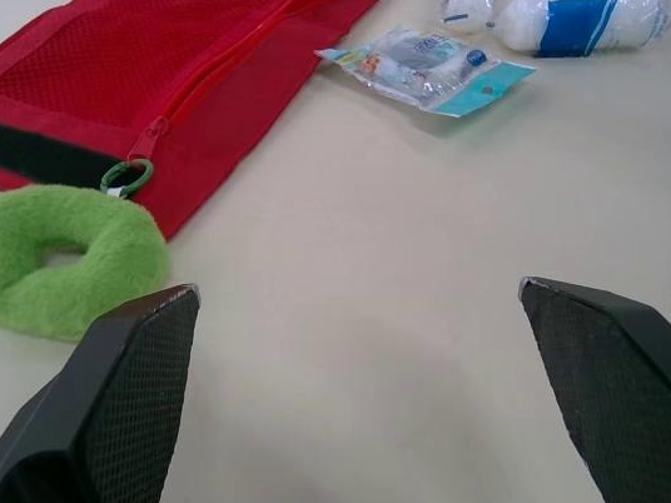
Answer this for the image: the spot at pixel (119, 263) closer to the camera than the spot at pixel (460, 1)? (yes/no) Yes
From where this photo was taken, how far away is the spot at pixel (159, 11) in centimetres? 28.8
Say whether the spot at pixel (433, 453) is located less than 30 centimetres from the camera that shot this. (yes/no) Yes
